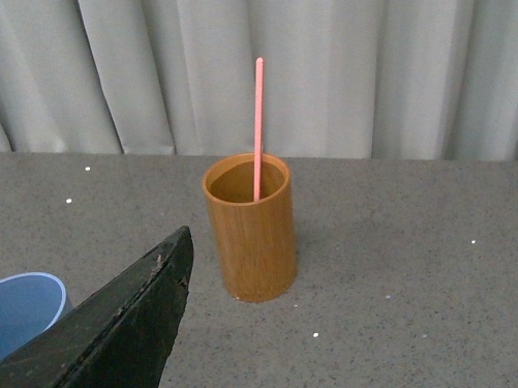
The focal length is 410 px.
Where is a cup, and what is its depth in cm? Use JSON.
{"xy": [253, 232], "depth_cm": 36.6}
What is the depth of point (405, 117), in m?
0.65
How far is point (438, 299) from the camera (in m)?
0.42
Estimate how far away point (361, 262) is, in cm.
46.5
